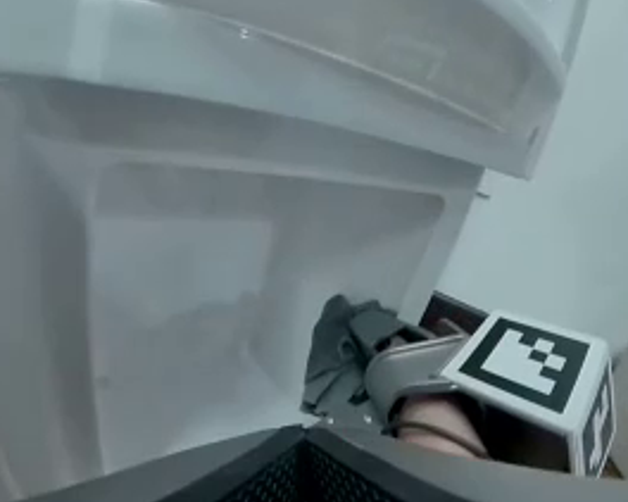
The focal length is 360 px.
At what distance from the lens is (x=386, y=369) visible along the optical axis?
7.61 inches

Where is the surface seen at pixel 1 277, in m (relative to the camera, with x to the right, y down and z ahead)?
(-0.099, 0.009, 0.092)

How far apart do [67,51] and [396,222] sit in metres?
0.263

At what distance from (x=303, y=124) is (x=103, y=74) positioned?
9.2 cm

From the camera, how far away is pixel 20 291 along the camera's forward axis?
0.331 ft

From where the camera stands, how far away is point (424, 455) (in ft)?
0.279

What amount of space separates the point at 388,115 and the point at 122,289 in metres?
0.294

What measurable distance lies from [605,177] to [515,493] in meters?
0.735

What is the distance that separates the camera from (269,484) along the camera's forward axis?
0.276 feet

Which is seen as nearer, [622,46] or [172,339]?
[172,339]

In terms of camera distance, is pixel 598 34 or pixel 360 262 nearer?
pixel 360 262

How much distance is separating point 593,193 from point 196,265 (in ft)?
2.291

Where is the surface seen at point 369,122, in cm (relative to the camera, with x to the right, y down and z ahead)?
(2.0, -4.6, 12.3)

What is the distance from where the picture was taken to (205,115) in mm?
126

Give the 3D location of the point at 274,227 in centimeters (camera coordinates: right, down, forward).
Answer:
(-4.3, -2.6, 39.2)

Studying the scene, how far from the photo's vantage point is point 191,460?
8.6 centimetres

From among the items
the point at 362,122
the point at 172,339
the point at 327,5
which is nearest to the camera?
the point at 327,5

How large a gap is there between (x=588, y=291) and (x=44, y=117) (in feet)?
2.739

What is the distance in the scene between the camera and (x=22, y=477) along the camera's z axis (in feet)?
0.399

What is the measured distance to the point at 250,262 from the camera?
396 millimetres

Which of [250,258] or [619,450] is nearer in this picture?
[250,258]

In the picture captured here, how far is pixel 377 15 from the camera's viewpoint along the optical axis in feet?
0.289

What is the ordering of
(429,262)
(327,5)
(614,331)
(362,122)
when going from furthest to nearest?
(614,331) > (429,262) > (362,122) > (327,5)
